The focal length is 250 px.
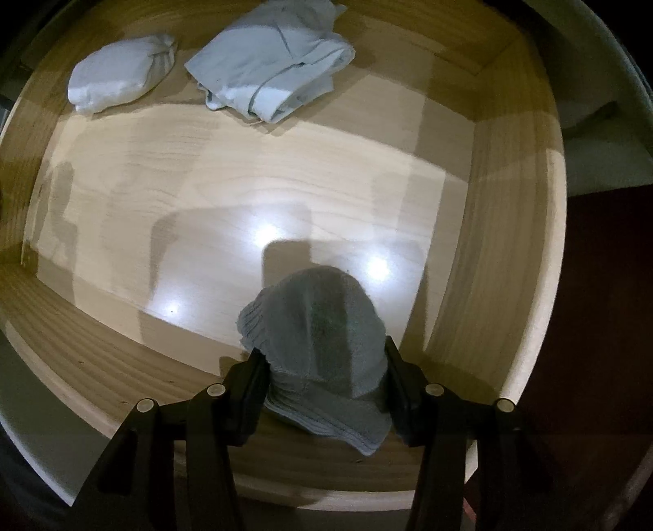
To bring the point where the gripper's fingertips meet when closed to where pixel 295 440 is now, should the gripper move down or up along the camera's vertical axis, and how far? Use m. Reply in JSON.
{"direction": "down", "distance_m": 0.043}

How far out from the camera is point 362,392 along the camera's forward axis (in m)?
0.088

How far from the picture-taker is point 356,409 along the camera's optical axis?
8.6 cm

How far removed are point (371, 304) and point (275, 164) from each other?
7.6cm

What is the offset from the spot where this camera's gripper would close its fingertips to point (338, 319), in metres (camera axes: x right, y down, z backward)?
(0.004, -0.021, 0.036)

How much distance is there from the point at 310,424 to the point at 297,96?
5.77 inches

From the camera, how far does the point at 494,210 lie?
103mm

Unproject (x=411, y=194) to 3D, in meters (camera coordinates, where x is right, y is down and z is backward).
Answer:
(0.042, -0.041, -0.114)

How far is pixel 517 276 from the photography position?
0.081 m

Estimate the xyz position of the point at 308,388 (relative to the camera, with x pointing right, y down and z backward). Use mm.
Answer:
(-6, 42, -89)

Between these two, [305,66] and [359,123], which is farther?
[359,123]

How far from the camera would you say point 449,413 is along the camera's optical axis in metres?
0.062

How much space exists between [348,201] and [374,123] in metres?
0.046

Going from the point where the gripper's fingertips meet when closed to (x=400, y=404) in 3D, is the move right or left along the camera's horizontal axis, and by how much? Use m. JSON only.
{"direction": "right", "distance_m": 0.024}

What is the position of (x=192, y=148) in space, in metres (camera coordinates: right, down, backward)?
(-0.068, -0.066, -0.104)

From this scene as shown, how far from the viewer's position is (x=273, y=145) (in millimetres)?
107

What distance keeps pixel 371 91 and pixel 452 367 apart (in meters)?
0.149

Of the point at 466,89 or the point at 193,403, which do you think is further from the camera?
the point at 466,89

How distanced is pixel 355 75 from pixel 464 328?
0.146 meters

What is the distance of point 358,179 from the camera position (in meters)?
0.111

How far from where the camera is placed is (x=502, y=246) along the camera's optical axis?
94 millimetres

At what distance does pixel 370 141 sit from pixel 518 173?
0.076 meters

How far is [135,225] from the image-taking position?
104 mm

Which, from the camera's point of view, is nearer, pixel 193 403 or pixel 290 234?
pixel 193 403

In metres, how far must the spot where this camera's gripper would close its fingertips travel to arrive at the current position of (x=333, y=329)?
0.041
